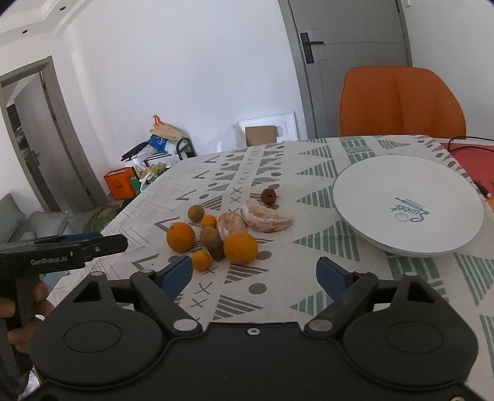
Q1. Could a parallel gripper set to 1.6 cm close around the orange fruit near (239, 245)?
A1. Nope.

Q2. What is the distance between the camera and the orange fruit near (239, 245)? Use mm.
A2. It's 250 mm away.

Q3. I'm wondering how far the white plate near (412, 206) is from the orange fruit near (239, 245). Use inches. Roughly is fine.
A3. Straight line: 9 in.

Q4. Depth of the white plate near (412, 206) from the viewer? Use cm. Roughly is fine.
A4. It's roughly 25 cm from the lens.

